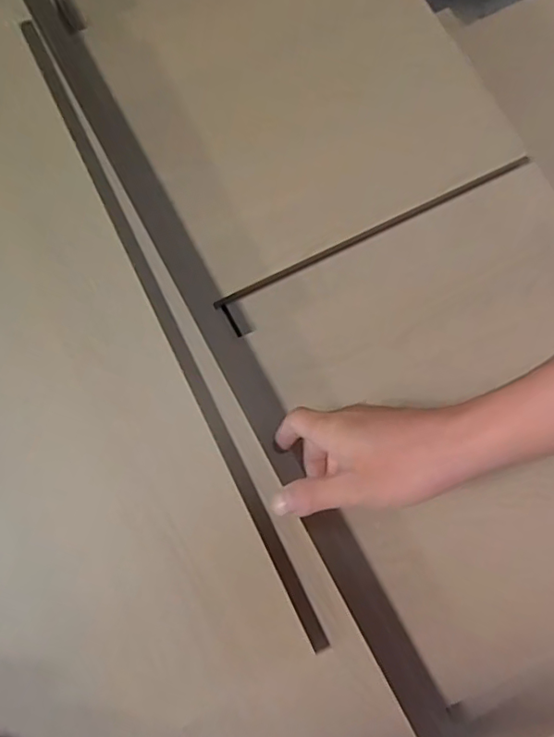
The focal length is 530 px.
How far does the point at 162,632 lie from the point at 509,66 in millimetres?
922

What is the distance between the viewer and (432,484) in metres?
0.332

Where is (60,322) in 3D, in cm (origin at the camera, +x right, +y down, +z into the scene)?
(-17.1, -3.6, 40.7)

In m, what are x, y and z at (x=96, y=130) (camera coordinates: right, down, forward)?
(-0.161, -0.210, 0.468)

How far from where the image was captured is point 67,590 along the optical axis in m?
0.356

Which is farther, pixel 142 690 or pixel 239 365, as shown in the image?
pixel 239 365

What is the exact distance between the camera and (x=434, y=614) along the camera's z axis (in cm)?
46.1

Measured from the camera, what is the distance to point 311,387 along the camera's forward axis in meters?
0.493

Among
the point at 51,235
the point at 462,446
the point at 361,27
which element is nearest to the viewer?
the point at 462,446

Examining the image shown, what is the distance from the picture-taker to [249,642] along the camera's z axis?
37.4 cm

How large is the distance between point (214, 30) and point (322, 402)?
16.28 inches

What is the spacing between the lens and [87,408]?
39.6cm

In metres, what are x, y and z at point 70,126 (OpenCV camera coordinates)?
(-0.175, -0.204, 0.445)

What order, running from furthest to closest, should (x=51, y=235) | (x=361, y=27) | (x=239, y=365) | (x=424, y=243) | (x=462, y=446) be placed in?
(x=361, y=27) → (x=424, y=243) → (x=239, y=365) → (x=51, y=235) → (x=462, y=446)

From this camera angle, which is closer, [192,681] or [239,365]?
[192,681]

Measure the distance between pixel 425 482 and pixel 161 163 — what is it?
0.386 metres

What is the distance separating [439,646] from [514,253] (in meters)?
0.369

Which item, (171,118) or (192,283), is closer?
(192,283)

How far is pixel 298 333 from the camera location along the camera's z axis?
50.8 centimetres

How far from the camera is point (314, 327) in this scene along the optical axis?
20.11 inches

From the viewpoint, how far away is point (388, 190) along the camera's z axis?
21.59 inches

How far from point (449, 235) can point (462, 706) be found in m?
0.423

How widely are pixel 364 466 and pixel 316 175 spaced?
0.328 metres
